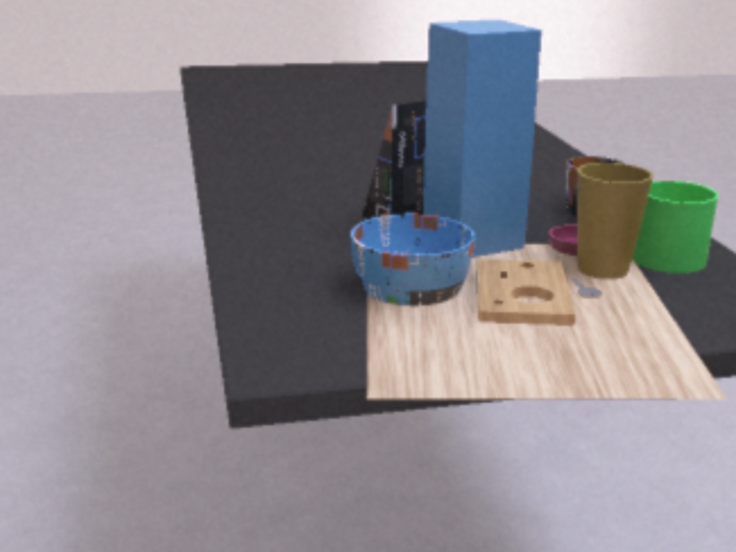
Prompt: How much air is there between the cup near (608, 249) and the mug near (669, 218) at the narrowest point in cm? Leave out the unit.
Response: 1.1

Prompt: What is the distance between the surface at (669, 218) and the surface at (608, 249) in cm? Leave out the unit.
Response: 7.7

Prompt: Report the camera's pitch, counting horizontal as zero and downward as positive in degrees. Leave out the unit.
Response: 22

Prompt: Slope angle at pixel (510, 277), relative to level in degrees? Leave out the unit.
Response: 1

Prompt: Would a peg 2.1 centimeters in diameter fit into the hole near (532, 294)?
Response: Yes

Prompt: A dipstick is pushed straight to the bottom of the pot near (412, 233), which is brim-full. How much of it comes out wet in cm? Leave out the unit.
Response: 5.3

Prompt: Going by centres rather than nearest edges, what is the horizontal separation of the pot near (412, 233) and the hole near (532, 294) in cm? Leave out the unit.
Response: 12.5

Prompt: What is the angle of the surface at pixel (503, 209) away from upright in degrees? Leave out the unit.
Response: 0

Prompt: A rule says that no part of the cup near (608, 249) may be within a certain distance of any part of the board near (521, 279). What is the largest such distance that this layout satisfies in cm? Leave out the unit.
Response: 1.9

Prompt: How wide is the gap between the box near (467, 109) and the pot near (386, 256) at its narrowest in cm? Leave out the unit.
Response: 3.0

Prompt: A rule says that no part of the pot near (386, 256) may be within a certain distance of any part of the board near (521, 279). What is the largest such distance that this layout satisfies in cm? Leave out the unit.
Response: 1.1

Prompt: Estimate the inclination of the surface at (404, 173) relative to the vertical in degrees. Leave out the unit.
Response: 0

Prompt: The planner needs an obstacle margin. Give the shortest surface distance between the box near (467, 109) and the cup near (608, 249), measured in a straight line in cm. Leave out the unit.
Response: 6.0

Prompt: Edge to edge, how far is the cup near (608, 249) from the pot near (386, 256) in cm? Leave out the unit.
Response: 11.8

